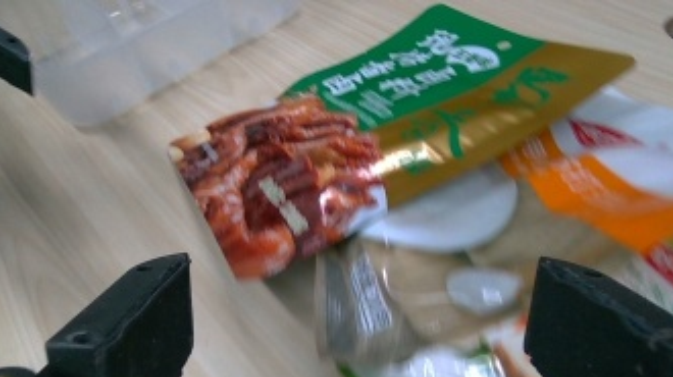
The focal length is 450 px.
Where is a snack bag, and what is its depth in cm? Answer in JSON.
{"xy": [392, 121], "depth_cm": 24.1}
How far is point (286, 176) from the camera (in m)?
0.227
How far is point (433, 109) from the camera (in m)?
0.244
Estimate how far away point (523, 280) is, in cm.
16.4
